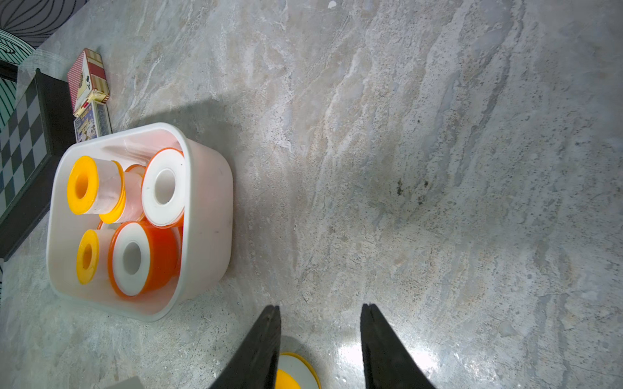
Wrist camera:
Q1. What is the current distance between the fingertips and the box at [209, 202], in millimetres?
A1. 145 millimetres

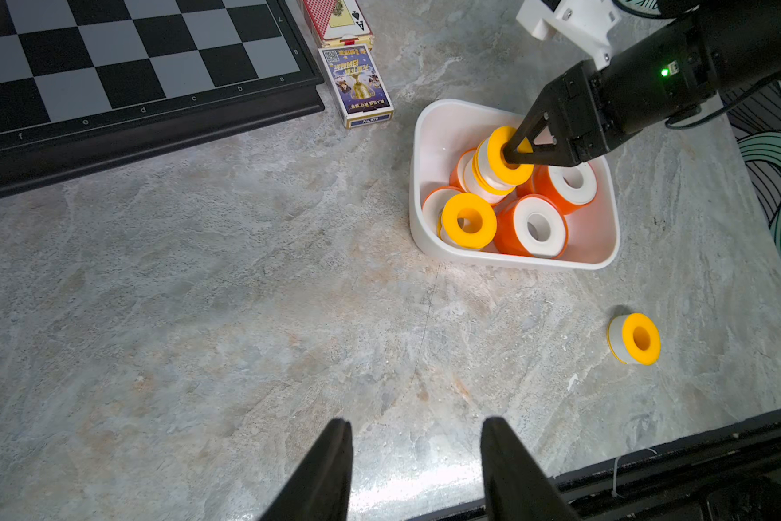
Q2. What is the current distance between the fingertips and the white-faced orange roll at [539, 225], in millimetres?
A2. 297 millimetres

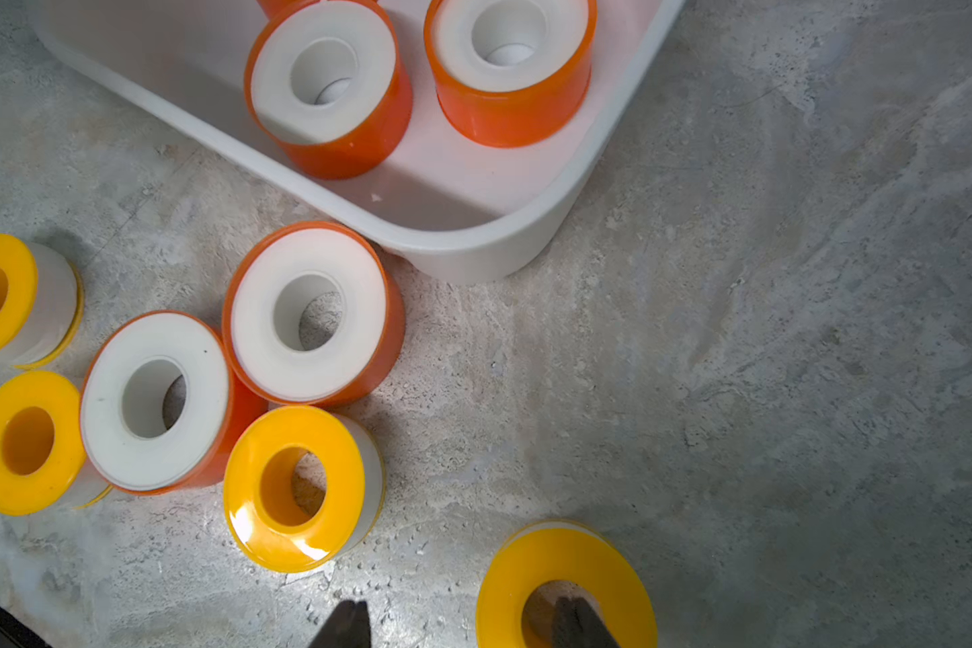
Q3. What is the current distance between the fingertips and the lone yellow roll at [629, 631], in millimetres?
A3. 78 millimetres

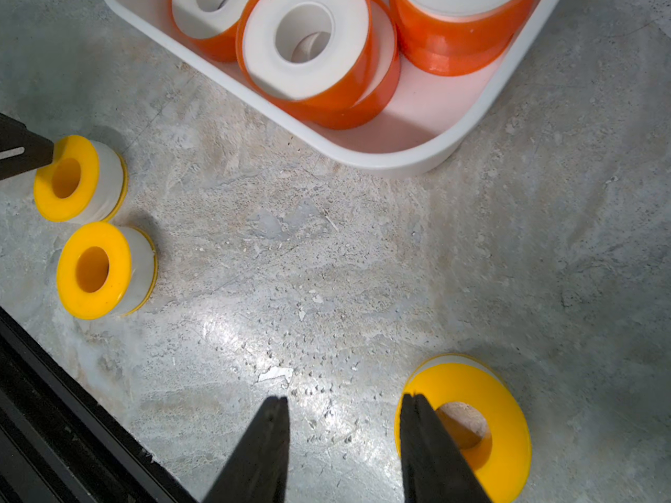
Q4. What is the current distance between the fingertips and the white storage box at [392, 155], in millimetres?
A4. 87 millimetres

